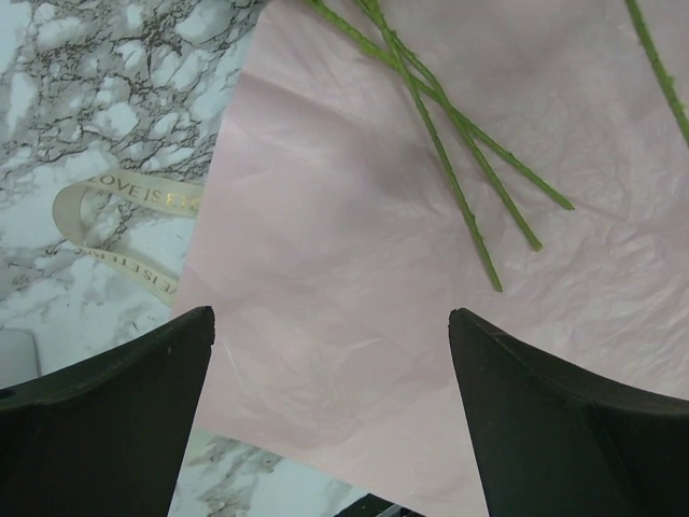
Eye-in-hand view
Prompt: remaining fingertip advance to the cream ribbon? I need it in millimetres.
Response: 154

Prompt: Tell me which way, left or right, the TCP should go for the cream ribbon.
Response: left

Prompt: How far from the camera would you say the paper at 334,261 is? I need it in millimetres.
Response: 321

